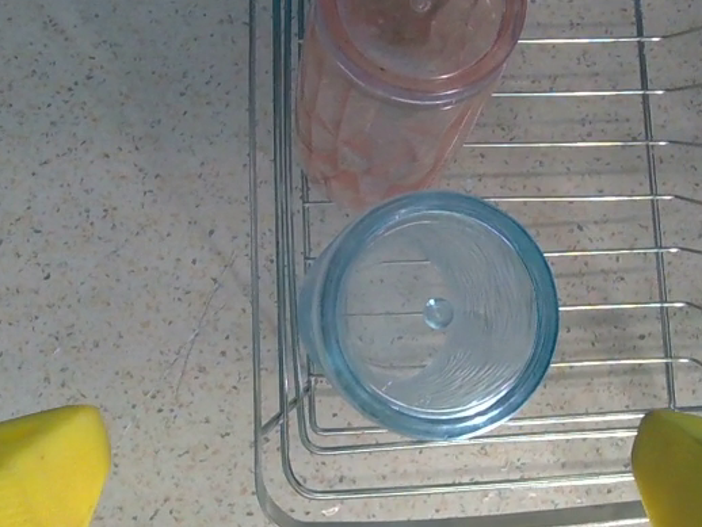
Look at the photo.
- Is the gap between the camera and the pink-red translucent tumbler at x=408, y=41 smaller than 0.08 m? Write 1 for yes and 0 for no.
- 0
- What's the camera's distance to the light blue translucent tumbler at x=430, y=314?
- 14.0 cm
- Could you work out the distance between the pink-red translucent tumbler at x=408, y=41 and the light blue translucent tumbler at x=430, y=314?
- 7.5 cm
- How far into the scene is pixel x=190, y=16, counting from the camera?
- 30.3 cm
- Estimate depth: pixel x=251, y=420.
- 29.4 cm
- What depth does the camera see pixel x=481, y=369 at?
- 13.9 cm
